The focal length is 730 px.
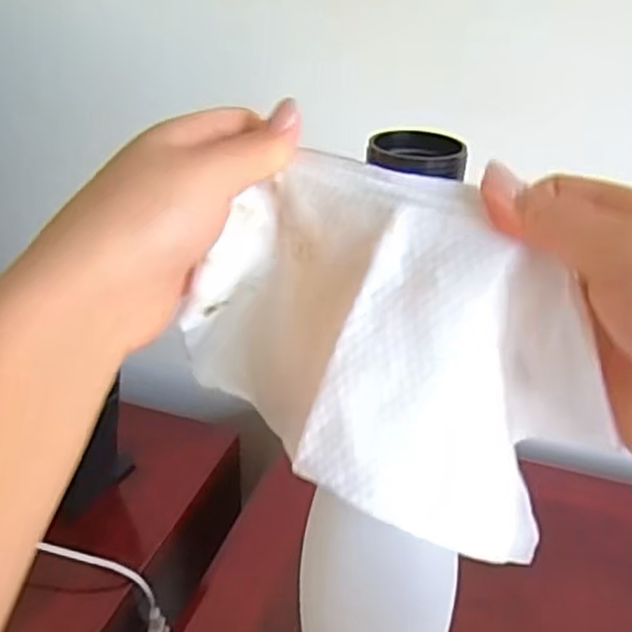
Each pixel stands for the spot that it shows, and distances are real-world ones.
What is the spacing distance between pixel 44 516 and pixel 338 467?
103 mm

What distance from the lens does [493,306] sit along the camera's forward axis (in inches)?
9.71

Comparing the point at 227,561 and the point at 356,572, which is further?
the point at 227,561

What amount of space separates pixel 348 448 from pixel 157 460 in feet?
1.947

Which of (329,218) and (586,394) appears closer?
(586,394)

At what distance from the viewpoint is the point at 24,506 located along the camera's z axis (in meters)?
0.245

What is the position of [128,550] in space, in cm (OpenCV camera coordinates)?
(-18.0, 22.4, 70.3)

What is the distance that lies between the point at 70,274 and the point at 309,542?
22.3cm

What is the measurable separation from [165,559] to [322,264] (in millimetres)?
500

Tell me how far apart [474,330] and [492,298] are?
0.012 metres

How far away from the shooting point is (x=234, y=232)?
11.75 inches

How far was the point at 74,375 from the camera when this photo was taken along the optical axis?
244 mm

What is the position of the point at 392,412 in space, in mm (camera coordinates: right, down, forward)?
(26, 33, 249)

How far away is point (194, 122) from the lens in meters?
0.289

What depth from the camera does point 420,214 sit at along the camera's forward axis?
0.260 m

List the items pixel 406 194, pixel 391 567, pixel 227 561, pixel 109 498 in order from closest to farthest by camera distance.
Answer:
pixel 406 194 → pixel 391 567 → pixel 227 561 → pixel 109 498

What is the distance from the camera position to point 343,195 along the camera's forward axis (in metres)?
0.276

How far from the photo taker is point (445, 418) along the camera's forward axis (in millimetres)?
249

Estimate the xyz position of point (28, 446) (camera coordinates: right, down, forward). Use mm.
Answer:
(-95, 43, 240)

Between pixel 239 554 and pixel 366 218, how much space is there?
46.4 cm

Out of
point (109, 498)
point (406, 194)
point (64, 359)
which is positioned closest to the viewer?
point (64, 359)

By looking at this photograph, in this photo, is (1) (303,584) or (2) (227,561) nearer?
(1) (303,584)

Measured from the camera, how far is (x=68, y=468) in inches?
10.12
